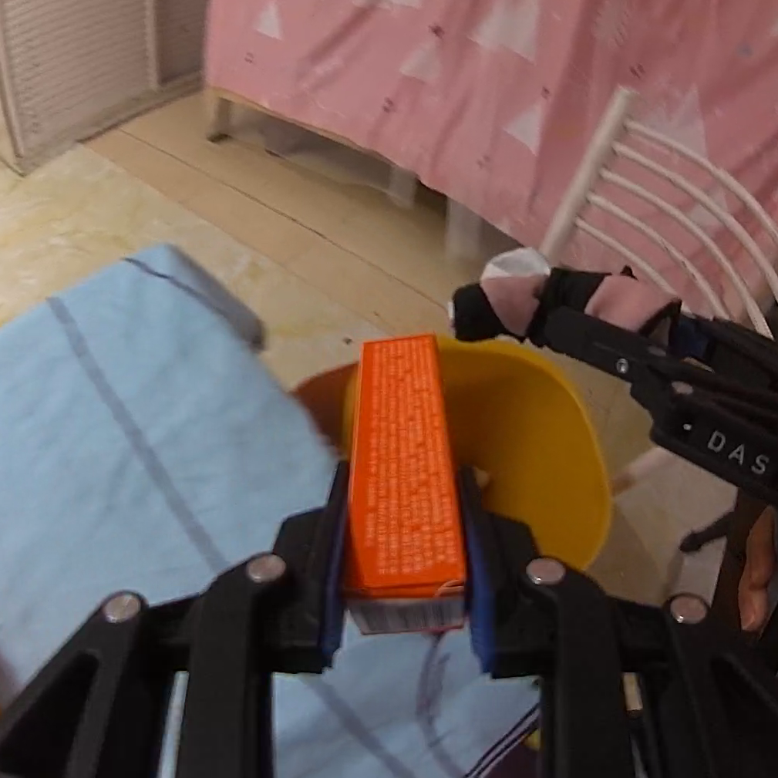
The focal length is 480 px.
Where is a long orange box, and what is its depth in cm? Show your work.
Location: (401, 468)
Edge pixels: (350, 470), (456, 465)
Apparent size = sqrt((456 - 350)**2 + (470 - 465)**2) = 106 px
Actual size ~ 2.4 cm
Distance from the camera = focal length * actual size / apparent size = 480 * 2.4 / 106 = 10.9 cm
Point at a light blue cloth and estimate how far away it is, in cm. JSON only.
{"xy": [50, 436], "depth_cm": 18.5}
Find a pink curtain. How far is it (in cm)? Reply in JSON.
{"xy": [550, 35], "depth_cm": 92.7}
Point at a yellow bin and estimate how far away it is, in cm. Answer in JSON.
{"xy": [543, 447], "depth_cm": 44.8}
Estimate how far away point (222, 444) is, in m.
0.205
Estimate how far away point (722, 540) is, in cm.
103.2
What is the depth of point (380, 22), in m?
1.081
